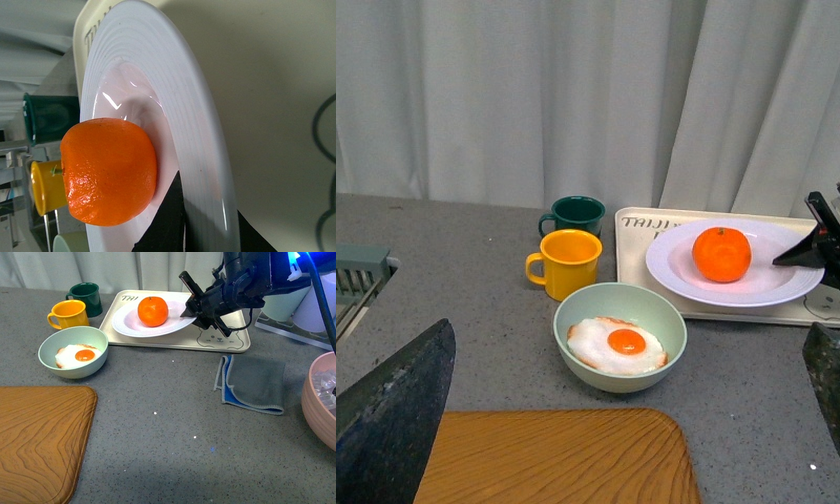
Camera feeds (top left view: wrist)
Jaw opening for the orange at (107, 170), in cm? approximately 5.8 centimetres
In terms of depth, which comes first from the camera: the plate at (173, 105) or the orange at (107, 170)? the plate
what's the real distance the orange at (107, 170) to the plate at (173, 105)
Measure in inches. approximately 2.6 inches
